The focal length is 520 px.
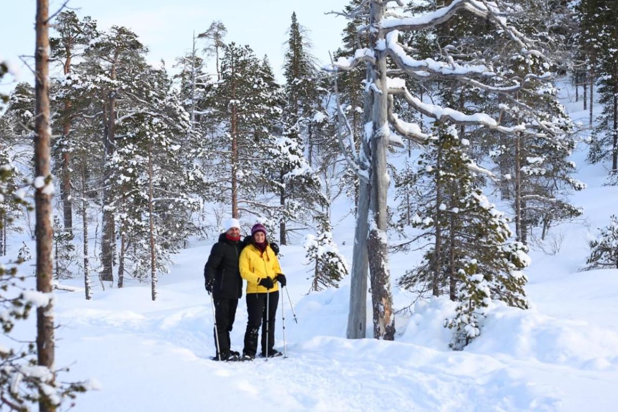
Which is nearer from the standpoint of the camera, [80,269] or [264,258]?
[264,258]

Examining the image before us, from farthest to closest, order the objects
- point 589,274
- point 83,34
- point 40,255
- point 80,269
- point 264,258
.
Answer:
point 80,269 > point 83,34 > point 589,274 > point 264,258 > point 40,255

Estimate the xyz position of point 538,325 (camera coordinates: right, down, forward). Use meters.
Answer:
(3.62, 1.88, 8.20)

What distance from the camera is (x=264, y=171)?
2847 centimetres

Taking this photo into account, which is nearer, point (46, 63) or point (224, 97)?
point (46, 63)

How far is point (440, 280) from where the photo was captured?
11.4 meters

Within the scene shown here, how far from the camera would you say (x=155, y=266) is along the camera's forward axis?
2416cm

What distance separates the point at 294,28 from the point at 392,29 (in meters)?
27.1

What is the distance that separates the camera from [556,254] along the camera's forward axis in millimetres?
23534

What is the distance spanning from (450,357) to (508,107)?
531 cm

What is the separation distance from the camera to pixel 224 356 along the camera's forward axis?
8.38 meters

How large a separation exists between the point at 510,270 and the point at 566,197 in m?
21.7

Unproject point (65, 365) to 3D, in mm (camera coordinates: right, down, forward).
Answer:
(-3547, 2319, 7446)

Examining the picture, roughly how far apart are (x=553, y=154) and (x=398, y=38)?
1780 cm

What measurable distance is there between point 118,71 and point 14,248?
23.7m

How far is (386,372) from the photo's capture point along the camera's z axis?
6745mm

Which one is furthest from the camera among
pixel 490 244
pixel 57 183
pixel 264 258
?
pixel 57 183

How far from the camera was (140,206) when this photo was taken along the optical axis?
2345cm

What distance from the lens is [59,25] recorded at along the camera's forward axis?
4.29 meters

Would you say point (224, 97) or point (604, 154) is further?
point (604, 154)

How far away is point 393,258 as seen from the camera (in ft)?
83.5

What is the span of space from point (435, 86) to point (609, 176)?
703 inches

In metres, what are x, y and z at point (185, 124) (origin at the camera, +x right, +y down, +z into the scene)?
(-6.11, -4.03, 25.52)
